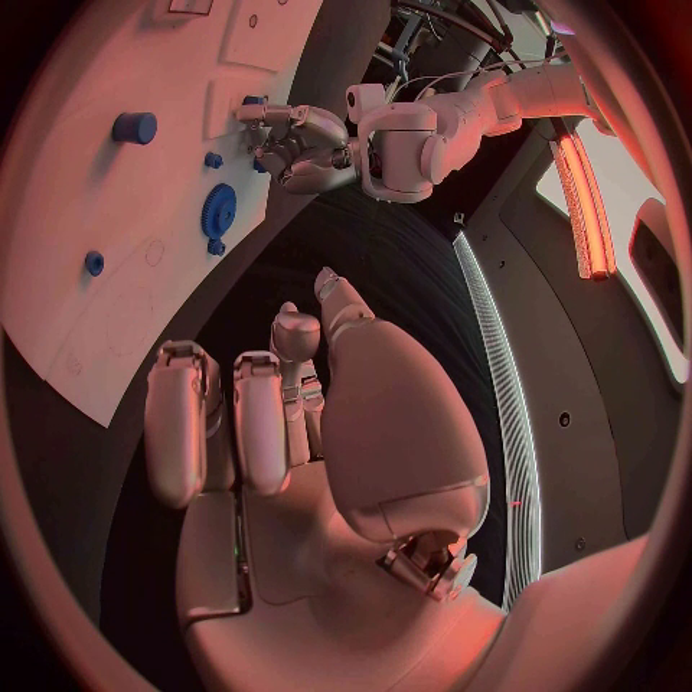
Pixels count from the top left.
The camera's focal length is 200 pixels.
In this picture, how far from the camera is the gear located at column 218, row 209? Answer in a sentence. The estimated depth of the gear located at column 218, row 209 from the camera is 7.5 inches.
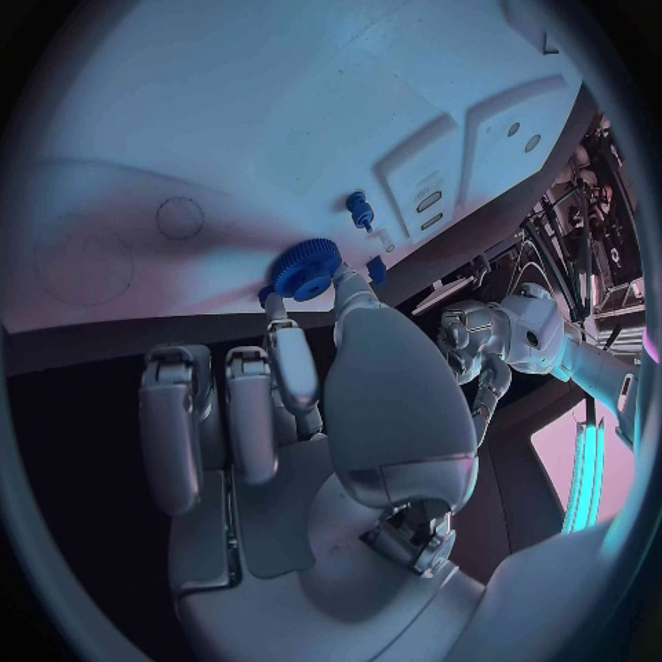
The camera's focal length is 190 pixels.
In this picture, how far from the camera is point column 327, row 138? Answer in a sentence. The estimated depth of point column 327, row 138 from the camera is 2.6 inches.
